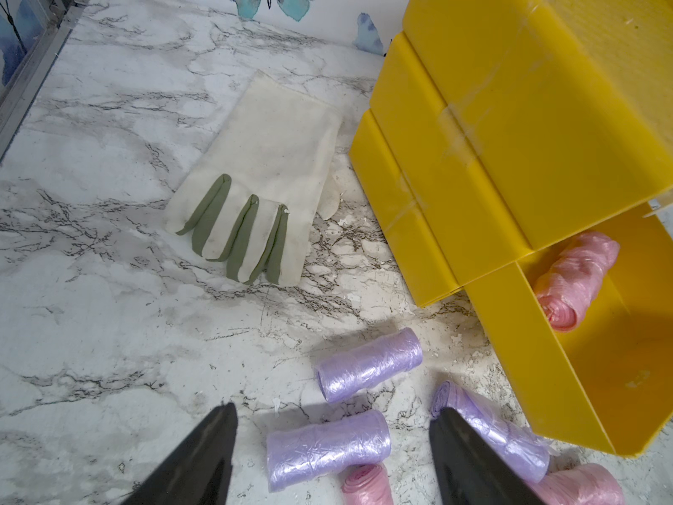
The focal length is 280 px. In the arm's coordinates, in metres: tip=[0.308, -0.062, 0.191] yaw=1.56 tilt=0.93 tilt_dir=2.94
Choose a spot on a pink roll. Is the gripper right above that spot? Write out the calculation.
Pink roll: at (365, 488)
Spot straight below the gripper: (282, 405)
Gap right in the picture: about 0.066 m
Gap up in the picture: about -0.055 m
Picture right, in the arm's axes = (cos(yaw), sin(yaw)) = (cos(1.56), sin(1.56)) = (0.011, 1.000)
Picture up, in the arm's axes = (-sin(yaw), cos(yaw)) = (-1.000, 0.011)
Move = gap right * picture right + gap up * picture up = 0.066 * (0.011, 1.000) + (-0.055) * (-1.000, 0.011) = (0.056, 0.065) m
Target = tip + move = (0.308, -0.062) + (0.056, 0.065) = (0.364, 0.003) m
Distance to move = sqrt(0.056^2 + 0.065^2) = 0.086 m
Lined up (within 0.02 m)? 0.086 >= 0.02, so no
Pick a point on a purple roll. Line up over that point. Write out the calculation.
Purple roll: at (311, 451)
Spot straight below the gripper: (282, 405)
Gap right in the picture: about 0.022 m
Gap up in the picture: about -0.030 m
Picture right, in the arm's axes = (cos(yaw), sin(yaw)) = (cos(1.56), sin(1.56)) = (0.011, 1.000)
Picture up, in the arm's axes = (-sin(yaw), cos(yaw)) = (-1.000, 0.011)
Move = gap right * picture right + gap up * picture up = 0.022 * (0.011, 1.000) + (-0.030) * (-1.000, 0.011) = (0.030, 0.022) m
Target = tip + move = (0.308, -0.062) + (0.030, 0.022) = (0.338, -0.040) m
Distance to move = sqrt(0.030^2 + 0.022^2) = 0.037 m
Lined up already (within 0.02 m)? 0.037 >= 0.02, so no
